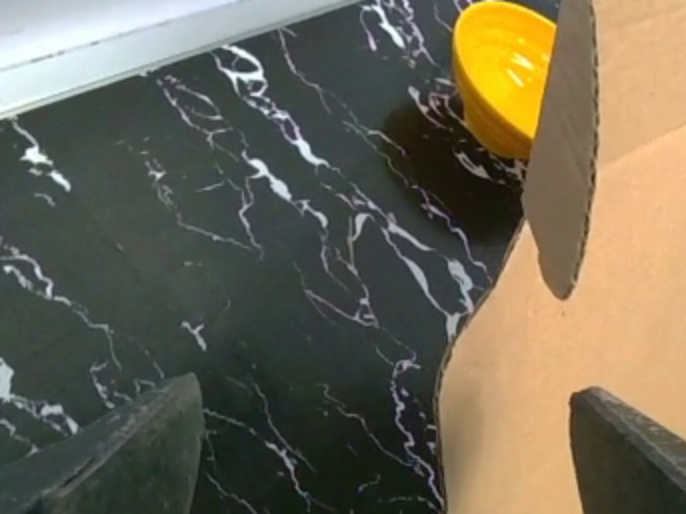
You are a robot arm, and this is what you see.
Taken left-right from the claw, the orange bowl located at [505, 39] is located 6.9 centimetres to the right.
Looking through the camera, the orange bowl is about 51.1 centimetres away.
